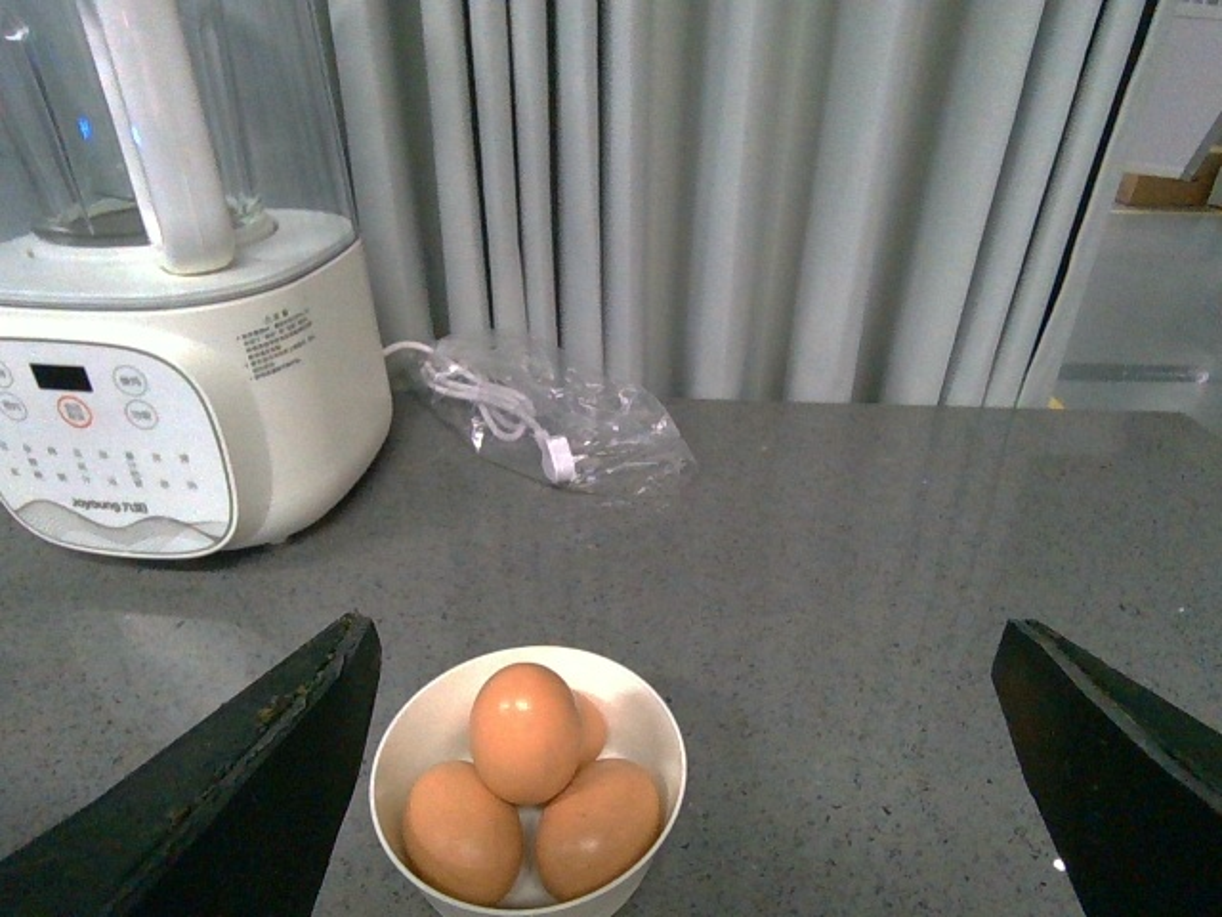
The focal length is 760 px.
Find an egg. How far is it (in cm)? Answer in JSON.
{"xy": [464, 841], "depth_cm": 26.5}
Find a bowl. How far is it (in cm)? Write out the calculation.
Pixel: (426, 734)
Opposite edges: (371, 781), (684, 781)
Span in the image = 684 − 371 = 313 px
Physical span ≈ 11.7 cm
Depth = focal length × physical span ÷ span in the image = 760 × 11.7 ÷ 313 = 28.4 cm
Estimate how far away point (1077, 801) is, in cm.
8.4
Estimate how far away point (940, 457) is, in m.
0.58
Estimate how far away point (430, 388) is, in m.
0.62
